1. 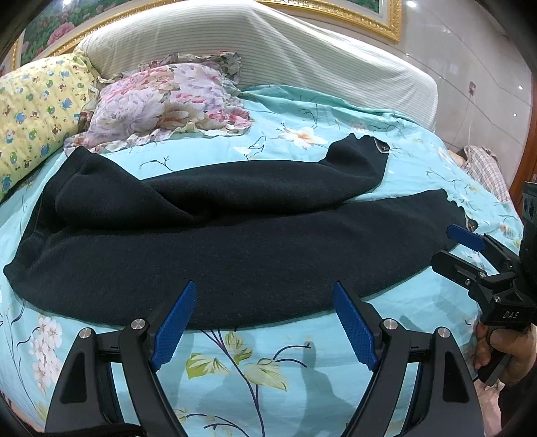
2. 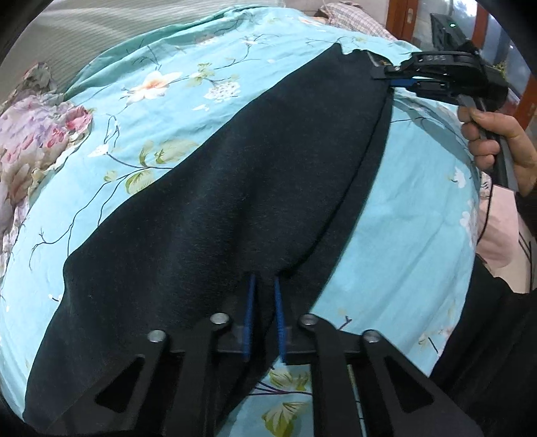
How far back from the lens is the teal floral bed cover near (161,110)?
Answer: Roughly 223 mm.
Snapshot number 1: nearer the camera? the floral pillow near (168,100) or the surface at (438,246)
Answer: The surface at (438,246).
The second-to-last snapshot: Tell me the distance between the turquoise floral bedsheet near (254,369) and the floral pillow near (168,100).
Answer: Roughly 494 mm.
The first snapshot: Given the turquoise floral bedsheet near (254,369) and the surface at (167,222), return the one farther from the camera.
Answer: The surface at (167,222).
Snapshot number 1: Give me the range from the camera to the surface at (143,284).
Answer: Roughly 146 mm.
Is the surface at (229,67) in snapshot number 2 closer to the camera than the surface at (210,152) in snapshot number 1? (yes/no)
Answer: Yes.
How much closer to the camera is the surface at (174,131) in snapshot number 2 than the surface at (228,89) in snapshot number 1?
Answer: 269 mm.
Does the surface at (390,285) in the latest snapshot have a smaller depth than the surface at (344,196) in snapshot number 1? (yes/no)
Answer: Yes.
